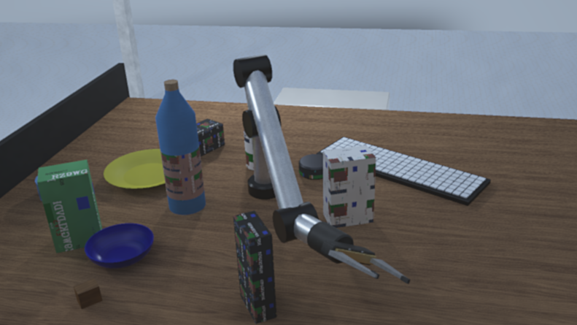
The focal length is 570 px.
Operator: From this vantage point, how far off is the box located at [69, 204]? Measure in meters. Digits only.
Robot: 1.18
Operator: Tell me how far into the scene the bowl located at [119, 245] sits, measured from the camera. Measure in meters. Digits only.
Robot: 1.23
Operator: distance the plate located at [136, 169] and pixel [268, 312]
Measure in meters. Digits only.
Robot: 0.69
